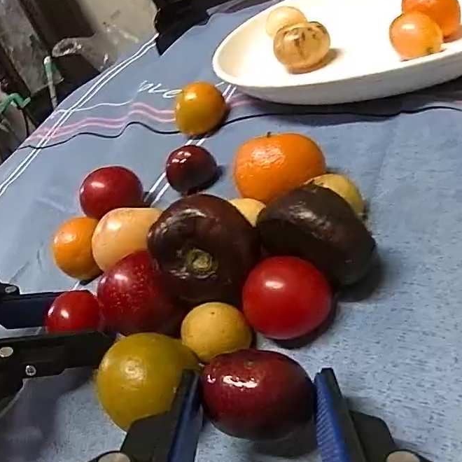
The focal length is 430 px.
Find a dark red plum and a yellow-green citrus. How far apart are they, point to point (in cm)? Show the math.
Dark red plum: at (257, 394), depth ≈ 10.6 cm
Yellow-green citrus: at (141, 380), depth ≈ 13.3 cm
Gap across the image ≈ 3.8 cm
Depth gap = 13.3 − 10.6 = 2.7 cm
Total distance = √(gap across the image² + depth gap²) = √(3.8² + 2.7²) = 4.7 cm
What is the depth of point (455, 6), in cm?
23.8
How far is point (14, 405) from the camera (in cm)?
19.8
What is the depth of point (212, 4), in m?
0.566
